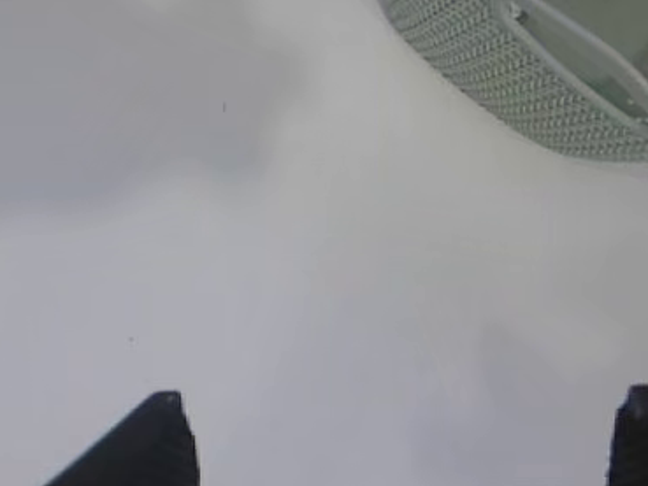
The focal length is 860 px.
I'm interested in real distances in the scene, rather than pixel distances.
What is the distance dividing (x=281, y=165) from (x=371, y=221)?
0.133ft

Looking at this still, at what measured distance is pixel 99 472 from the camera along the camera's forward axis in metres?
0.10

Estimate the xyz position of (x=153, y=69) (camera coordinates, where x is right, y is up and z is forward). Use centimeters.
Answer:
(-5.8, 6.0, 30.5)

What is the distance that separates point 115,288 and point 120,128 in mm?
54

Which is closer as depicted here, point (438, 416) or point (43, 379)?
point (43, 379)

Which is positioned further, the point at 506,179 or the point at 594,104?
the point at 506,179

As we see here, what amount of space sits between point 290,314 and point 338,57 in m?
0.10

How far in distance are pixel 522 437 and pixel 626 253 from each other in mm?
95

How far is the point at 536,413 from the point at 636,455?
0.25 m

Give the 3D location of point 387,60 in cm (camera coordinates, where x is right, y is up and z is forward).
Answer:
(2.5, 7.2, 33.7)

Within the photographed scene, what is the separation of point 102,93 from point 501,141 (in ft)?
0.52

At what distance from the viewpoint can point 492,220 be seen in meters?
0.35

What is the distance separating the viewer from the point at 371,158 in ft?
1.09

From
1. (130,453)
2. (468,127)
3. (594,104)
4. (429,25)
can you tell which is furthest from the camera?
(468,127)

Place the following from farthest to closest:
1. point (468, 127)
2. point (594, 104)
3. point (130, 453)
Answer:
point (468, 127) → point (594, 104) → point (130, 453)

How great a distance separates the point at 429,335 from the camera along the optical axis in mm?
334

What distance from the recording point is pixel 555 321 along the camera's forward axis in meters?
0.35

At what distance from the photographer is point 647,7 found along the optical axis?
1.256 ft

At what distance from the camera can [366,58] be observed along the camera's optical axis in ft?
1.10

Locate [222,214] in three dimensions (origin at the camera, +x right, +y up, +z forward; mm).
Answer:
(-36, 10, 309)

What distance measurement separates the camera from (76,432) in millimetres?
287

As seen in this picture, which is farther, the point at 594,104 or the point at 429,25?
the point at 429,25

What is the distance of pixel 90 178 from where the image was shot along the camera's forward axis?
0.29m
